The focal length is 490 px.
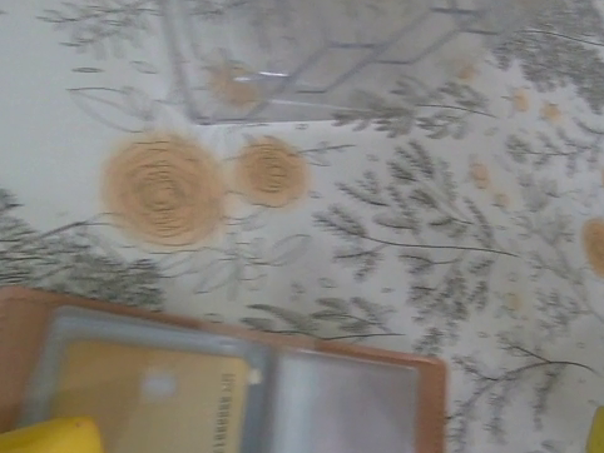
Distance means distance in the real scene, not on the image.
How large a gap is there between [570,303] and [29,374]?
25.9cm

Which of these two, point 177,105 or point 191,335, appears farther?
point 177,105

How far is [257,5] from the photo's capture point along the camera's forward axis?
8.48 inches

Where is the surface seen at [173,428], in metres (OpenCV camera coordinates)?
(-0.038, 0.060, 0.144)

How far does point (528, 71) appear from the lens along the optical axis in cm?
30.0

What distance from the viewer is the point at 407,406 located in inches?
7.52

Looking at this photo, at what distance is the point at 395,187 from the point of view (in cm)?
22.5

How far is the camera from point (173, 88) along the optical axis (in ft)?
0.613

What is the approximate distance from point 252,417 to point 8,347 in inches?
2.92

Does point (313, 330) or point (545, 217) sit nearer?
point (313, 330)

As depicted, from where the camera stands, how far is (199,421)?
14.9 cm

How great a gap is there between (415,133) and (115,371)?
0.171 metres

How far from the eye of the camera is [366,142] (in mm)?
223

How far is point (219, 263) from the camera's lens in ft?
0.579

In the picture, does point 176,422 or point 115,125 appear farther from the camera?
point 115,125

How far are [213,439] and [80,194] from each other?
0.291 feet

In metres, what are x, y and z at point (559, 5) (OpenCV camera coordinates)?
(0.182, -0.157, 0.341)

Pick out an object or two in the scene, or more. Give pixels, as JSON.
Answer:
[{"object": "clear transparent stand", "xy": [307, 44]}]
